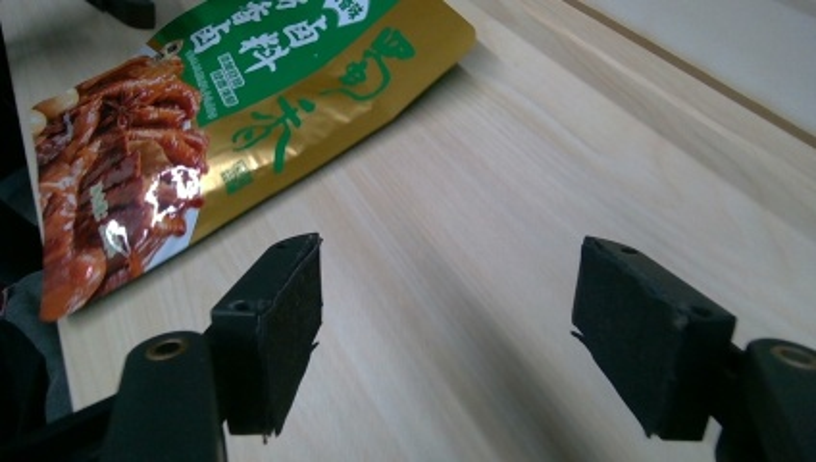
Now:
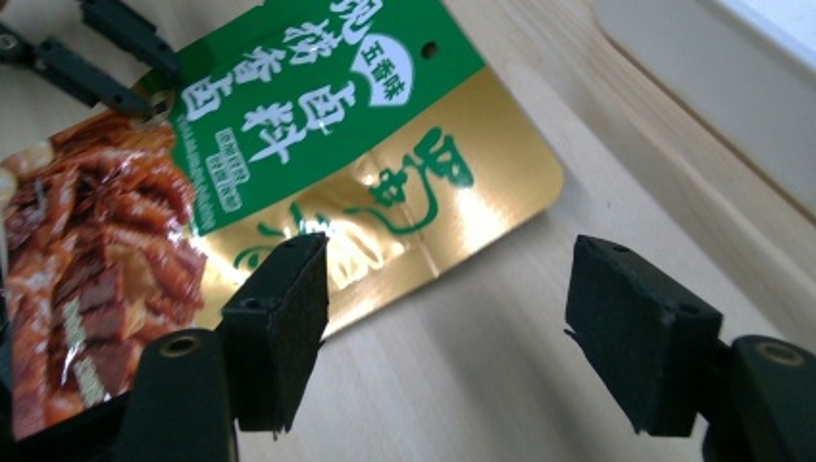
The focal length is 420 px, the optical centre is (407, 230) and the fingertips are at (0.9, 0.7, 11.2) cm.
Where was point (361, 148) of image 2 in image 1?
[332, 54]
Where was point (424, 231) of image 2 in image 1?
[382, 93]
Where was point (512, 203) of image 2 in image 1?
[442, 57]
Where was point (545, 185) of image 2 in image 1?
[464, 41]
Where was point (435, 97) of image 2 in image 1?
[386, 9]
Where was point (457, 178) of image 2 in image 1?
[403, 54]
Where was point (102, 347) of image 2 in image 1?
[124, 211]
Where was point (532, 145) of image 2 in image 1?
[453, 20]
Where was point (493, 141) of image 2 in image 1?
[426, 24]
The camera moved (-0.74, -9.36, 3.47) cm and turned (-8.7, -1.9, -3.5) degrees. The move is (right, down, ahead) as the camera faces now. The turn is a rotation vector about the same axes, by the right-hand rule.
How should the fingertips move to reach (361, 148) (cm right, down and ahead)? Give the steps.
Match in image 1: (332, 54)
Lens distortion: small
Corrected for the turn = (332, 54) rotated by (8.7, 1.9, 3.5) degrees = (355, -30)
Parallax in y = -30 − 148 = -178 px
Pixels from centre = -30 − 230 = -260 px
Depth = (focal length × move down − pixels from centre × move ahead) / parallax = (420 × (-9.36) − (-260) × 3.47) / (-178) = (-3931.2 − (-902.2)) / (-178) = -3029 / (-178) = 17.0 cm
Right of the camera = (x − centre x) × depth / focal length = (361 − 407) × 17.0 / 420 = -1.9 cm
Down from the camera = (y − centre y) × depth / focal length = (148 − 230) × 17.0 / 420 = -3.3 cm
From the fingertips = (right, down, depth) − fingertips = (-1.9, -3.3, 17.0) − (0.9, 0.7, 11.2) = (-2.8, -4.0, 5.8) cm
Is that point where the fingertips would close? no
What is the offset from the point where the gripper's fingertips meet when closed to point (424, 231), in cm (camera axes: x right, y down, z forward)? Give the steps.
Match in image 1: (382, 93)
Lens distortion: small
Corrected for the turn = (382, 93) rotated by (8.7, 1.9, 3.5) degrees = (406, 17)
Parallax in y = 17 − 231 = -214 px
Pixels from centre = 17 − 230 = -213 px
Depth = (focal length × move down − pixels from centre × move ahead) / parallax = (420 × (-9.36) − (-213) × 3.47) / (-214) = (-3931.2 − (-739.11)) / (-214) = -3192.09 / (-214) = 14.9 cm
Right of the camera = (x − centre x) × depth / focal length = (424 − 407) × 14.9 / 420 = 0.6 cm
Down from the camera = (y − centre y) × depth / focal length = (231 − 230) × 14.9 / 420 = 0.0 cm
From the fingertips = (right, down, depth) − fingertips = (0.6, 0.0, 14.9) − (0.9, 0.7, 11.2) = (-0.3, -0.7, 3.7) cm
Is that point where the fingertips would close? no
